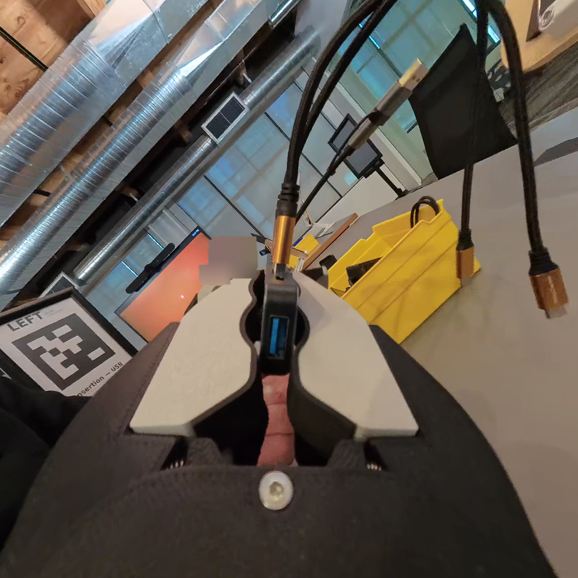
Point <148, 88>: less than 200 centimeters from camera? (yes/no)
No

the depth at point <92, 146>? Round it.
288 centimeters

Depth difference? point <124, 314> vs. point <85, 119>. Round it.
139 centimeters

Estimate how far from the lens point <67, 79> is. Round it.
213 centimeters

